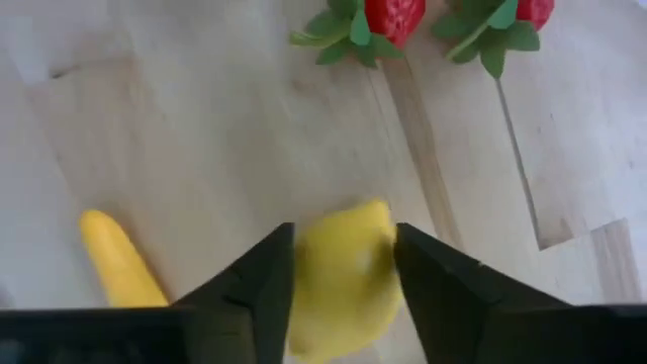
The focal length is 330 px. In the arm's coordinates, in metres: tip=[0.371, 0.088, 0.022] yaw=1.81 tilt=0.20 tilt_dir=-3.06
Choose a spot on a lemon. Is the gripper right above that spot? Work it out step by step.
Lemon: at (344, 275)
Spot straight below the gripper: (354, 237)
Gap right in the image ≈ -0.004 m
Gap up in the image ≈ -0.010 m
Image right, in the arm's axes = (cos(yaw), sin(yaw)) = (cos(1.81), sin(1.81)) = (-0.237, 0.972)
Image up, in the arm's axes = (-sin(yaw), cos(yaw)) = (-0.972, -0.237)
Move = gap right × image right + gap up × image up = -0.004 × (-0.237, 0.972) + (-0.010) × (-0.972, -0.237) = (0.011, -0.002) m
New position = tip + move = (0.371, 0.088) + (0.011, -0.002) = (0.382, 0.086) m
Length of the move = √(0.011² + (-0.002)²) = 0.011 m
Lined up (within 0.02 m)? 0.011 < 0.02, so yes
